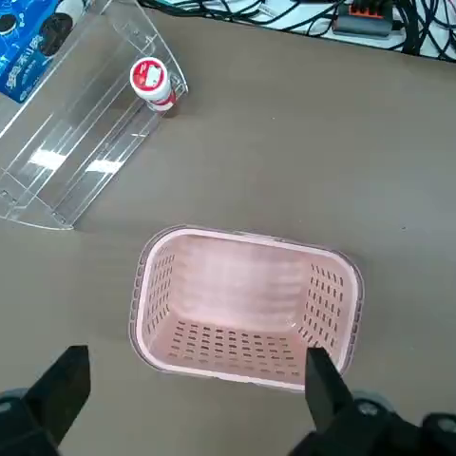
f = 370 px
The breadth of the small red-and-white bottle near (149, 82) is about 0.05 m.
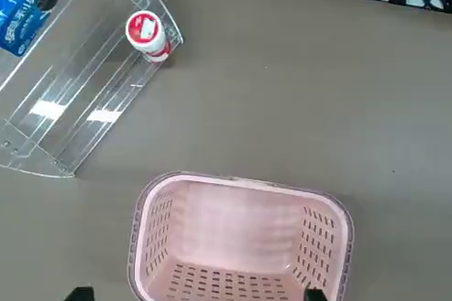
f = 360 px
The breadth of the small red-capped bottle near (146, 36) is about 0.05 m.
